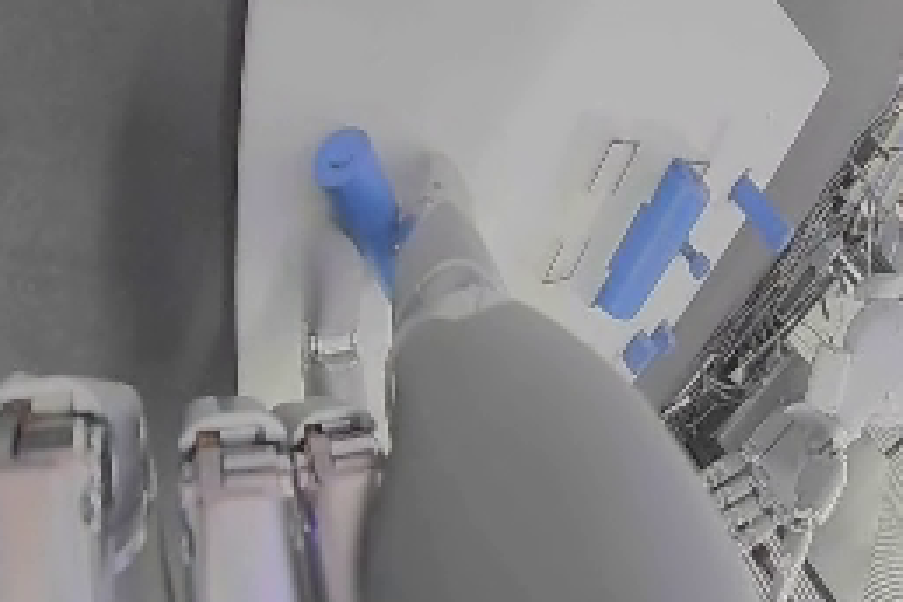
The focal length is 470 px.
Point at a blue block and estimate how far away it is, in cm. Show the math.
Position in the image: (670, 215)
Edges: (612, 312), (694, 174)
Size in pixels = sqrt((694 - 612)**2 + (312 - 174)**2) = 161 px
Actual size ~ 6.1 cm
Depth = focal length * actual size / size in pixels = 470 * 6.1 / 161 = 17.8 cm
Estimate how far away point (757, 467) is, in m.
0.41
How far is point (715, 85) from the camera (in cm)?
18.2
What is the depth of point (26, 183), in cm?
7.2
